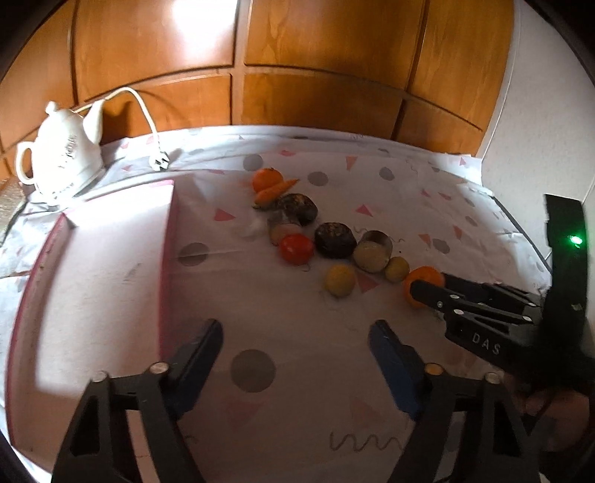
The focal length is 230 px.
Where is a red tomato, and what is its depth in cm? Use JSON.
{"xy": [296, 249], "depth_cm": 20.1}
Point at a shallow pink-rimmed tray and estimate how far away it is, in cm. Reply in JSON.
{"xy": [112, 247], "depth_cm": 18.7}
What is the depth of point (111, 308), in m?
0.144
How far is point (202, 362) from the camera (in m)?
0.081
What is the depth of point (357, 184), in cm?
33.2
